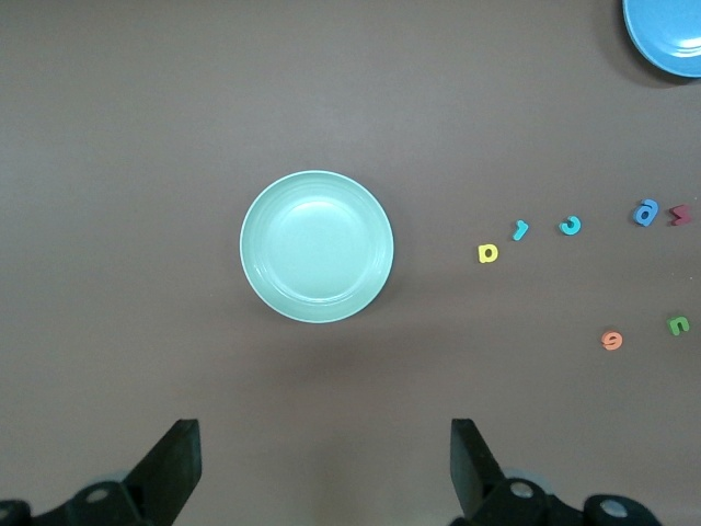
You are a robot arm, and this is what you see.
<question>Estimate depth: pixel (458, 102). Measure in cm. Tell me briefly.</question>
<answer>Close to 54.2 cm.</answer>
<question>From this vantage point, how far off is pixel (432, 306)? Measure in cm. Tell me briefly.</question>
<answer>Roughly 58.7 cm.</answer>
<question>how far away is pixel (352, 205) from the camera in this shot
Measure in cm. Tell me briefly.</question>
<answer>The depth is 55.3 cm.</answer>
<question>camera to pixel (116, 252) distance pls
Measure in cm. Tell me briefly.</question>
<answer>57.3 cm from the camera.</answer>
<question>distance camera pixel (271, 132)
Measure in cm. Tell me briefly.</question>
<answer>About 54.8 cm from the camera.</answer>
